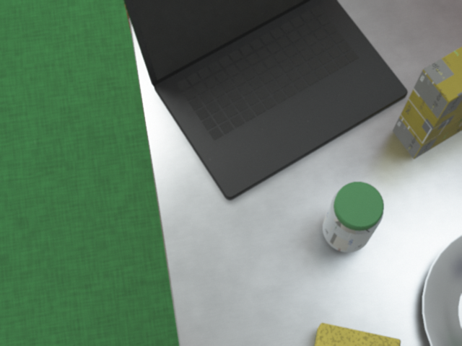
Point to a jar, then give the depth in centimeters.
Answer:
(353, 216), 100.1 centimeters

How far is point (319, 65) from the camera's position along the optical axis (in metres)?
1.197

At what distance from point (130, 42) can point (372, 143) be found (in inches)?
43.58

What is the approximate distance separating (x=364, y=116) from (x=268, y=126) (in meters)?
0.146

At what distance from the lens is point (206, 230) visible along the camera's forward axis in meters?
1.118

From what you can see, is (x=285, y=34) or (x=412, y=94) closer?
(x=412, y=94)

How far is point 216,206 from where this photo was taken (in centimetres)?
113.0

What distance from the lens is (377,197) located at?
101.0cm

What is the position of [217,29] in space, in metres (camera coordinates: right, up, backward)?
(-0.020, 0.217, -1.168)

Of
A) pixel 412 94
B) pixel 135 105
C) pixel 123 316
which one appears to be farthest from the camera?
pixel 135 105

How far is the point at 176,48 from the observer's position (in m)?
1.150

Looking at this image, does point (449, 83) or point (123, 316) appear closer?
point (449, 83)

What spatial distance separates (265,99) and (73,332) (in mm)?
924

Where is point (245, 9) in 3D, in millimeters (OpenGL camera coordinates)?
(21, 247, -1168)

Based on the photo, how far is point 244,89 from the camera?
118.2 cm

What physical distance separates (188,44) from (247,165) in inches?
7.95

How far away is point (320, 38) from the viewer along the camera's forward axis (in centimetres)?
121.4

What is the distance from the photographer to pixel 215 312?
107.6cm
